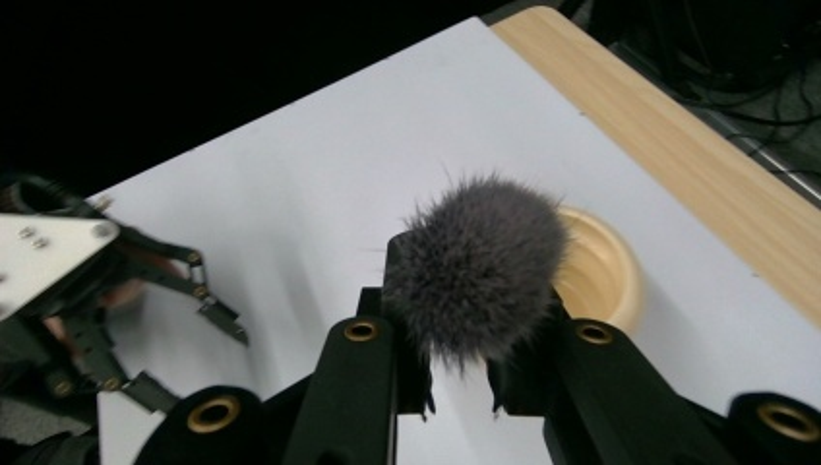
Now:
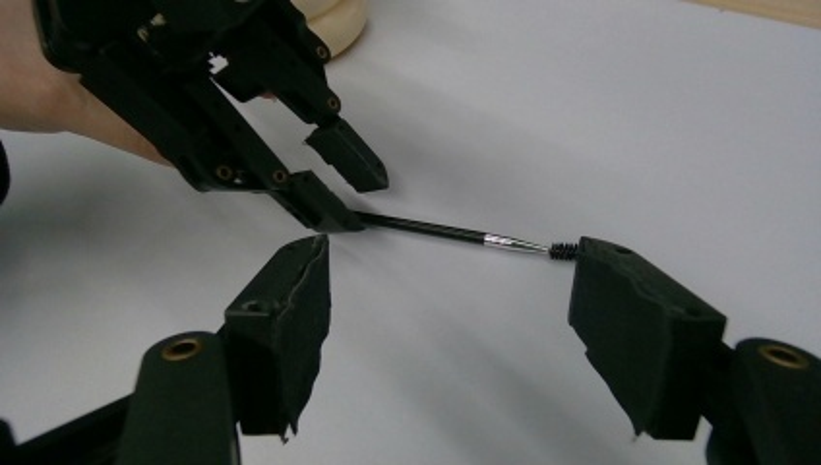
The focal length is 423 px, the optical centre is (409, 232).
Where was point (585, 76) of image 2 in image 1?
out of view
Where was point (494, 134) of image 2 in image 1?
out of view
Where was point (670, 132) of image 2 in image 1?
out of view
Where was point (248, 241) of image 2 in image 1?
out of view
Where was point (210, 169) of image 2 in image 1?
moved
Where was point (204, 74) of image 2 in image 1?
moved
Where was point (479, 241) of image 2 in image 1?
out of view
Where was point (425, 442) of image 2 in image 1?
out of view
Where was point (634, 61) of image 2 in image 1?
out of view
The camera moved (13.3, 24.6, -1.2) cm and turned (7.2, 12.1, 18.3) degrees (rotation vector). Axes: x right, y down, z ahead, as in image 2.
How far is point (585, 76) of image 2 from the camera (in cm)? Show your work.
Match in image 1: out of view, so can't triangulate
Depth by eye ≈ 25.7 cm
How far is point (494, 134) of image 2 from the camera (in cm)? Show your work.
Match in image 1: out of view, so can't triangulate
Depth by eye ≈ 24.3 cm
